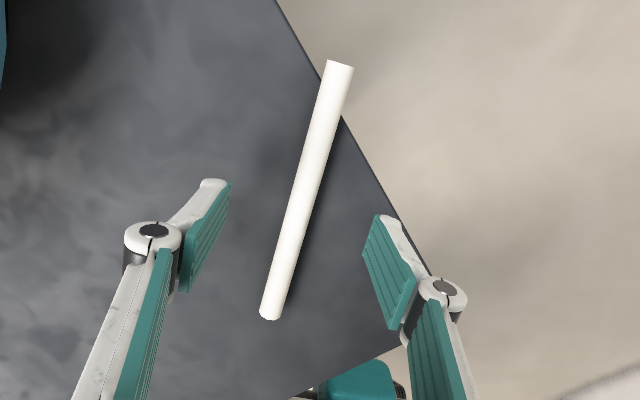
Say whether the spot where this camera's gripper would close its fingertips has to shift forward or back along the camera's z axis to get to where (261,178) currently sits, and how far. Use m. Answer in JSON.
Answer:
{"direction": "forward", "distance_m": 0.033}

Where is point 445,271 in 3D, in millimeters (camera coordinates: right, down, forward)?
(379, 216, 1121)

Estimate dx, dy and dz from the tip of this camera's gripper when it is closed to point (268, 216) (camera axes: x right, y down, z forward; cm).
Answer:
(-2.0, -0.7, 4.2)

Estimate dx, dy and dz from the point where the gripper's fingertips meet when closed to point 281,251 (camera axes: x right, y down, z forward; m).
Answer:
(-0.012, 0.013, 0.036)

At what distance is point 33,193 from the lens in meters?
0.202

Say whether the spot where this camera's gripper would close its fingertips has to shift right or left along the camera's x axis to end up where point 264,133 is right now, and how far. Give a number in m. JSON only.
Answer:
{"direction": "left", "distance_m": 0.020}

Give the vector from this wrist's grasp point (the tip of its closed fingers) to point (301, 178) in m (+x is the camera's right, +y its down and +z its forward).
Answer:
(0.000, -0.027, 0.021)

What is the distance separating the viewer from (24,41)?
0.175m

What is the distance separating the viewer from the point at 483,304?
46.14 inches

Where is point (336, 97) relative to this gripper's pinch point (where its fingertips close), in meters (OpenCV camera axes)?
(0.017, -0.065, 0.006)

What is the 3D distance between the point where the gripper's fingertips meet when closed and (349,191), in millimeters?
51

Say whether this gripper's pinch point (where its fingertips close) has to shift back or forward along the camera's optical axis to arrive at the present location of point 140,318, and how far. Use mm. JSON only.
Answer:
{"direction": "back", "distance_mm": 86}

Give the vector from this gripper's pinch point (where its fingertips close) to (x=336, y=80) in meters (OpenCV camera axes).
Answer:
(0.017, -0.072, 0.002)

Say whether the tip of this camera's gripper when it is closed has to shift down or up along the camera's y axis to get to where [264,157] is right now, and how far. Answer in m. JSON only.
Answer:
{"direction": "up", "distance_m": 0.039}

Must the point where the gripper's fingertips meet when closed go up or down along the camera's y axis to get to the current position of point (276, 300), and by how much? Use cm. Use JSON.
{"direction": "down", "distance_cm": 4.3}

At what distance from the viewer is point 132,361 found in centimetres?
7.5

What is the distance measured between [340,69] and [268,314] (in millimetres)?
144

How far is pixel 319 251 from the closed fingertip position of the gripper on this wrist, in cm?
5.4
